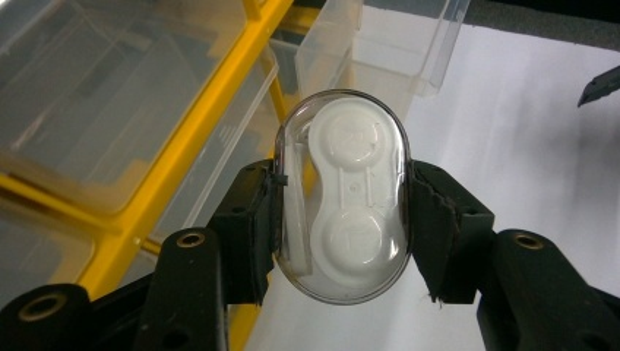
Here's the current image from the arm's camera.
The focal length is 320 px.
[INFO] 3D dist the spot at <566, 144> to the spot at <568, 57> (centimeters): 14
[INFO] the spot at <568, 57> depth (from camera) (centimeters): 41
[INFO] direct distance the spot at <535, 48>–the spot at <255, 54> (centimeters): 43
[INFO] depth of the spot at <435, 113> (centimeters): 39
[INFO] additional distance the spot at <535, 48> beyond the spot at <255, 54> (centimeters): 25
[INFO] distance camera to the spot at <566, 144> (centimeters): 36
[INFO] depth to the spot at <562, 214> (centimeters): 32
